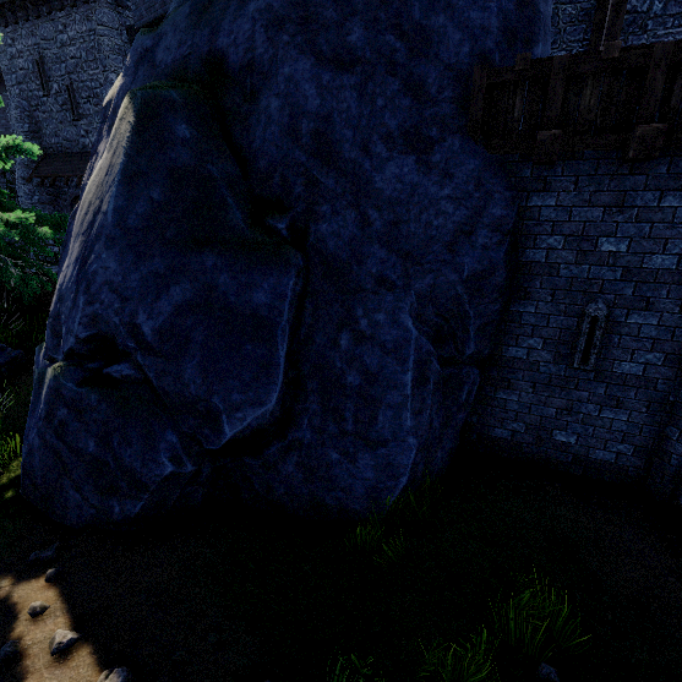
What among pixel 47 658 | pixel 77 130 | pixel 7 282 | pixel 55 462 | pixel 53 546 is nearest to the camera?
pixel 47 658

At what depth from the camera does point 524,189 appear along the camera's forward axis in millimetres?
5547

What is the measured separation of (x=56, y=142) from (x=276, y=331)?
1098 inches

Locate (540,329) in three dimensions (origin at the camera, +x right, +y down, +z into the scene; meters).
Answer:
(3.02, -0.15, 6.00)

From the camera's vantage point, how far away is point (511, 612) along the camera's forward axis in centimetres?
399

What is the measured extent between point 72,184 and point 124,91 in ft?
72.7

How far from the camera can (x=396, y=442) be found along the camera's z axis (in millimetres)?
5468

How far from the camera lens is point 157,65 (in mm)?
7156

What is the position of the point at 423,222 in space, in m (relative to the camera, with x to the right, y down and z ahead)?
(1.14, -1.63, 5.52)

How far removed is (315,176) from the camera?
5747mm

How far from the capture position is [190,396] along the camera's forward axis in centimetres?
510

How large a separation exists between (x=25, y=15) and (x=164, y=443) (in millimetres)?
29772

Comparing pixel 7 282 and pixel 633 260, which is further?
pixel 7 282

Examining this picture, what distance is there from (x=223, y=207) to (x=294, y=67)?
244cm

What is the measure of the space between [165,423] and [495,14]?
713cm

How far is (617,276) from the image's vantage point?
540 cm

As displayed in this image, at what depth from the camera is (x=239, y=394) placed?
5.12 meters

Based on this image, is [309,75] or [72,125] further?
[72,125]

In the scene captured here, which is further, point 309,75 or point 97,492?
point 309,75

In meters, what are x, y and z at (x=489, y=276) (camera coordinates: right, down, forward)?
(2.11, -0.91, 5.66)

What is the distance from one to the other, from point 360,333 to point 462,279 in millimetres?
1629

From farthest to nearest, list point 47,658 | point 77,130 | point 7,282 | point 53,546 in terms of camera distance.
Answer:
point 77,130 > point 7,282 > point 53,546 > point 47,658

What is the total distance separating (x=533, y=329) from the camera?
604 cm
